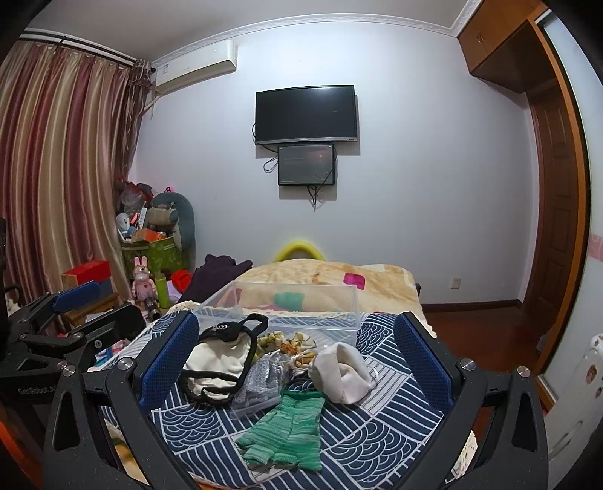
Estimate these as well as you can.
spatial distance the patterned cloth at (358, 434) to the spot at pixel (387, 376) (metres): 0.095
spatial distance the spot at pixel (436, 148) to the spot at pixel (412, 235) (metres): 0.682
spatial distance the spot at pixel (428, 196) to the spot at pixel (208, 408) (metres): 1.721
spatial distance the spot at pixel (264, 362) to the spot at pixel (487, 207) (metres): 1.953
the spot at pixel (436, 148) compared to the spot at pixel (264, 362), nearer: spot at pixel (264, 362)
nearer to lens (the patterned cloth at (358, 434) / the spot at pixel (208, 408)): patterned cloth at (358, 434)
